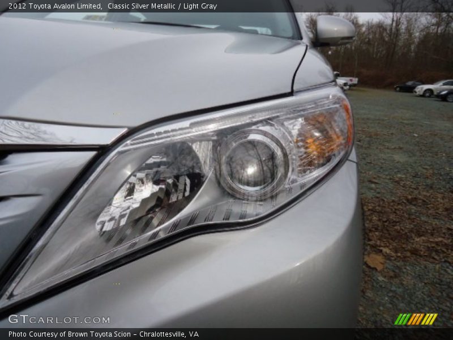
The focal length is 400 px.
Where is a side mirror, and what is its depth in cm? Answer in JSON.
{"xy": [333, 31], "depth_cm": 224.8}
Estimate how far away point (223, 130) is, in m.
1.142
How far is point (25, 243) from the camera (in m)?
1.041
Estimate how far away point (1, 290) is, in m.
1.033
